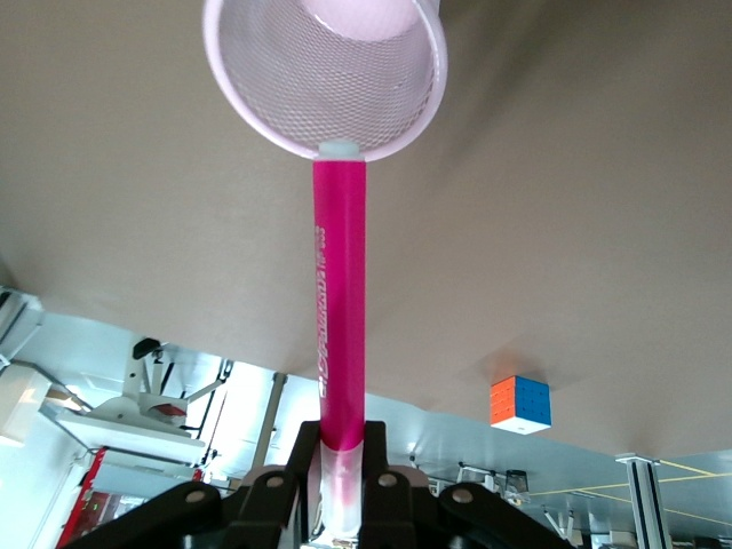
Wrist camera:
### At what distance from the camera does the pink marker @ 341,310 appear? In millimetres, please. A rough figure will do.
approx. 129 mm

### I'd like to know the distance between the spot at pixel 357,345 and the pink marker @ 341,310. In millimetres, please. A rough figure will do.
approx. 13 mm

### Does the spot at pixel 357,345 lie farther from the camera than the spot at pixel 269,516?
yep

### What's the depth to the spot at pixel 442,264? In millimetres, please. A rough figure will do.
approx. 414 mm

